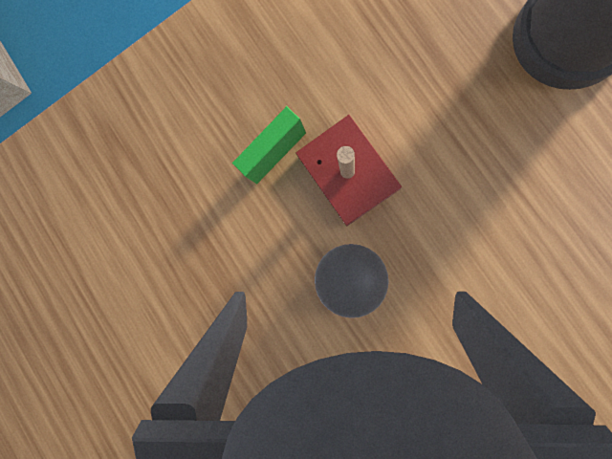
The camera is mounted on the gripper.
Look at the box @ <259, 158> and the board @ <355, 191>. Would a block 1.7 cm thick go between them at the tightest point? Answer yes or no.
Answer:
no
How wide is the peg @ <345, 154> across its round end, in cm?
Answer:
~1.2 cm
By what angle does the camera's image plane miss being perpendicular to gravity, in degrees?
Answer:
~8 deg
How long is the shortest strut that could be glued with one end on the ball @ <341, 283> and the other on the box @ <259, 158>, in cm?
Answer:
~8.7 cm
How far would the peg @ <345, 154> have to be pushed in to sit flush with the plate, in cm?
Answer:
~5.8 cm
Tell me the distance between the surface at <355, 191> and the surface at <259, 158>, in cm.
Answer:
~8.1 cm
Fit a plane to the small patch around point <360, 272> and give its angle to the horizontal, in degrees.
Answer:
~22 deg
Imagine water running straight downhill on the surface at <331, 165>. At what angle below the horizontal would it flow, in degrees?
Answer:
~0 deg
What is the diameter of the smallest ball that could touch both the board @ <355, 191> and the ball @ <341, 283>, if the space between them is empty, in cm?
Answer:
~1.7 cm
